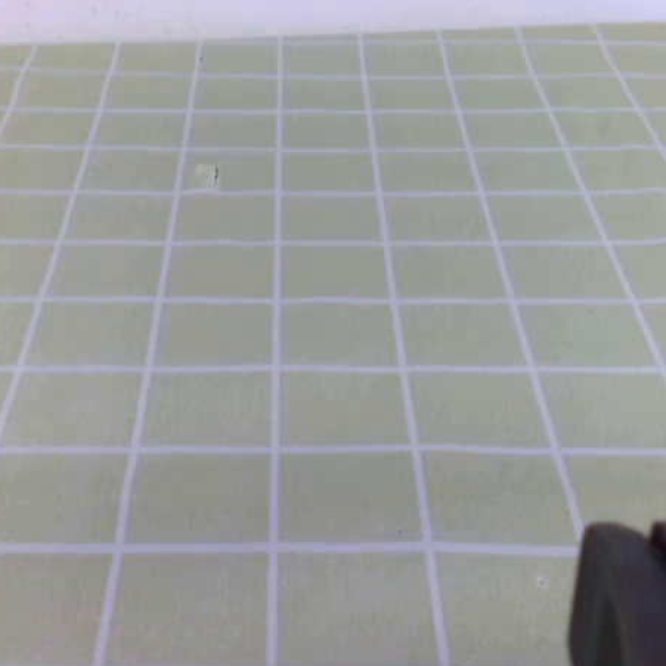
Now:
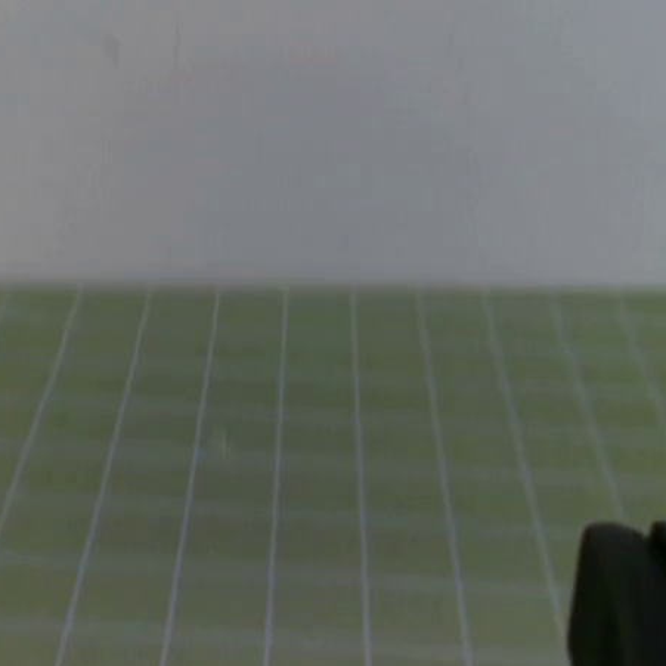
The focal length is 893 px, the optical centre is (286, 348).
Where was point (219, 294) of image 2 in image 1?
[201, 46]
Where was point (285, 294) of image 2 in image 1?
[280, 43]
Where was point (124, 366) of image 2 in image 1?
[90, 114]
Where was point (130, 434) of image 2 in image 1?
[98, 174]
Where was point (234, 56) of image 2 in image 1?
out of view
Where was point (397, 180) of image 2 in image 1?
out of view
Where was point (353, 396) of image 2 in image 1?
[366, 130]
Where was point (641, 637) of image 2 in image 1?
on the gripper
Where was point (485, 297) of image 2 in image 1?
[517, 35]
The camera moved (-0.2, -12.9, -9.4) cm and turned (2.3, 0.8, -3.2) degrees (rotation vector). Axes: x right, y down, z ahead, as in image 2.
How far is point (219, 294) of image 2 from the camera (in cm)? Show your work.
In image 1: (201, 46)
Lens distortion: small
Without the rotation = (201, 46) rotated by (-2.3, -0.8, 3.2) degrees = (205, 81)
Parallax in y = 81 - 294 = -213 px
Pixels from centre = 81 - 348 = -267 px
Depth = (focal length · move down - pixels from centre · move ahead) / parallax = (893 · (-12.9) - (-267) · (-9.4)) / (-213) = (-11519.7 - 2509.8) / (-213) = -14029.5 / (-213) = 65.9 cm
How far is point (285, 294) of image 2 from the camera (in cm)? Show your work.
In image 1: (280, 43)
Lens distortion: small
Without the rotation = (280, 43) rotated by (-2.3, -0.8, 3.2) degrees = (284, 82)
Parallax in y = 82 - 294 = -212 px
Pixels from centre = 82 - 348 = -266 px
Depth = (focal length · move down - pixels from centre · move ahead) / parallax = (893 · (-12.9) - (-266) · (-9.4)) / (-212) = (-11519.7 - 2500.4) / (-212) = -14020.1 / (-212) = 66.1 cm
